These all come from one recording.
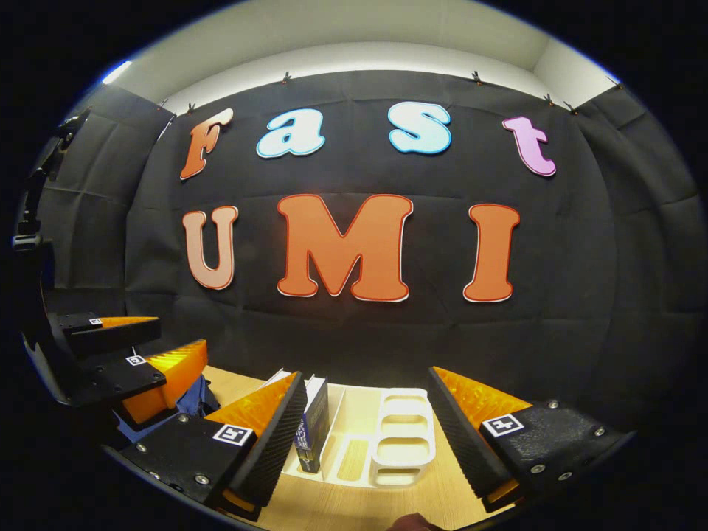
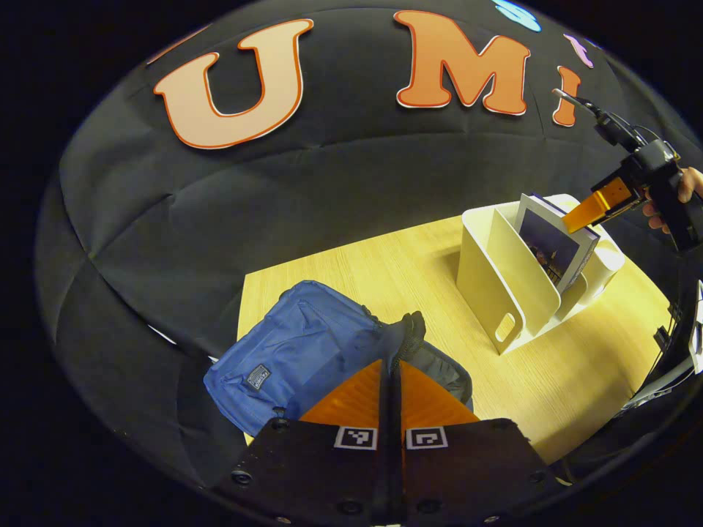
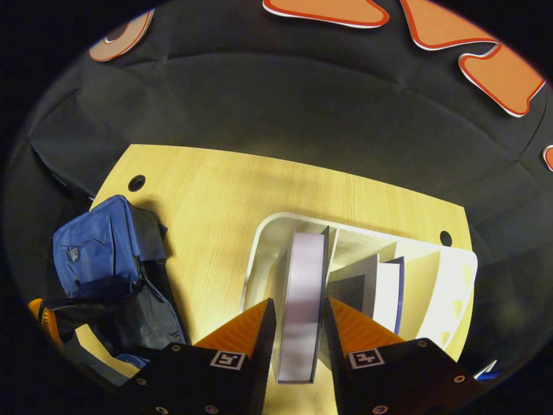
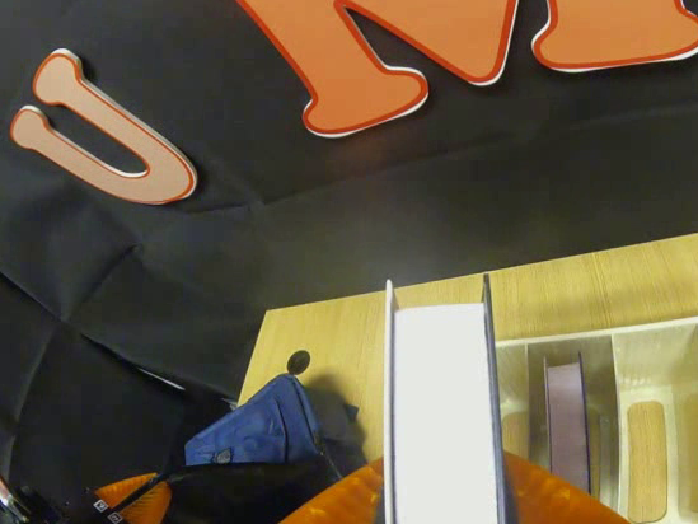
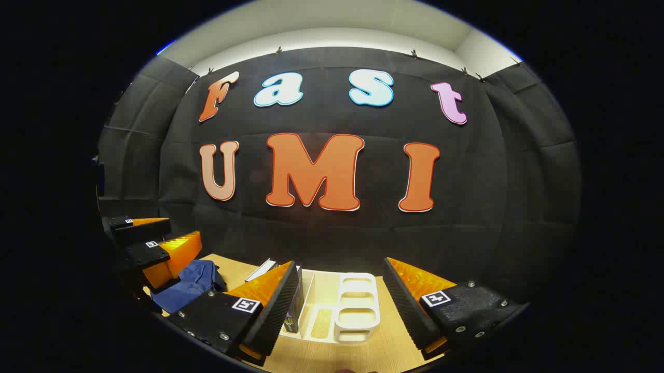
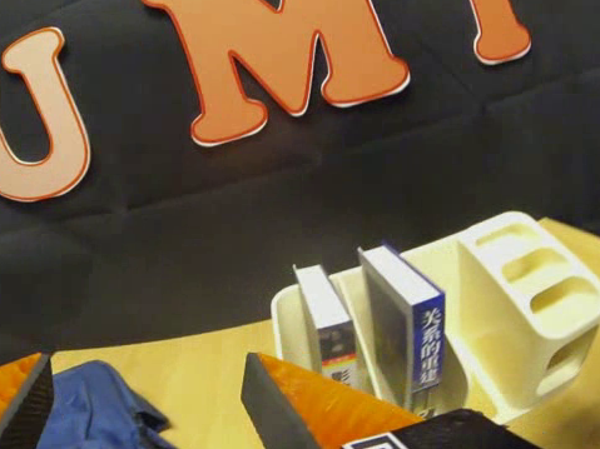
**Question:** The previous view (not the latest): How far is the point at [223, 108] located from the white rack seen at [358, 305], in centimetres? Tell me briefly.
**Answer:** 100.4 cm

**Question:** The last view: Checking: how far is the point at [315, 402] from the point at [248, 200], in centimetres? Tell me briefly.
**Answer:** About 58.6 cm apart.

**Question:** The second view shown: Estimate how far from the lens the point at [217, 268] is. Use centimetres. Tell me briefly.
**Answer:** Looks like 58.6 cm.

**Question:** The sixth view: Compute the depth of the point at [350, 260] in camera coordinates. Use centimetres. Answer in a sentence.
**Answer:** I'd estimate 77.8 cm.

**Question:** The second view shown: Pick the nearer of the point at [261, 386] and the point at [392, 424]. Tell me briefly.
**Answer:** Should be the point at [392, 424].

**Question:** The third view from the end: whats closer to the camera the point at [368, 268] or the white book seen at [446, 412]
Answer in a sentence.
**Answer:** The white book seen at [446, 412] is the nearer one.

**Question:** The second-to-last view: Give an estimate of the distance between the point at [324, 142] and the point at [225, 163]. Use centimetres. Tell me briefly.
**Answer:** Estimated: 44.5 cm.

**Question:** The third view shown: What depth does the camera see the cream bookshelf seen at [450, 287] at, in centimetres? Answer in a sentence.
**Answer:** I'd estimate 19.5 cm.

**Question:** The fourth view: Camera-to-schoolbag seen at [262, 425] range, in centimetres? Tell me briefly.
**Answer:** Around 55.2 cm.

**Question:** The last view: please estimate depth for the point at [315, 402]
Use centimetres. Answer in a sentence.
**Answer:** That's 12.0 cm.

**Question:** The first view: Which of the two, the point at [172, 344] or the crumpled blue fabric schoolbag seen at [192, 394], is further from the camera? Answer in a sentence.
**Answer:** The point at [172, 344] is more distant.

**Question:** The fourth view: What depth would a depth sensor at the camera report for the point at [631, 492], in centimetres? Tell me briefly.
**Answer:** Somewhere near 31.2 cm.

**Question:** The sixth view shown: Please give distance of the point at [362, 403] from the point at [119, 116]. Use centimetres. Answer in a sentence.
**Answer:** It comes to 61.3 cm.

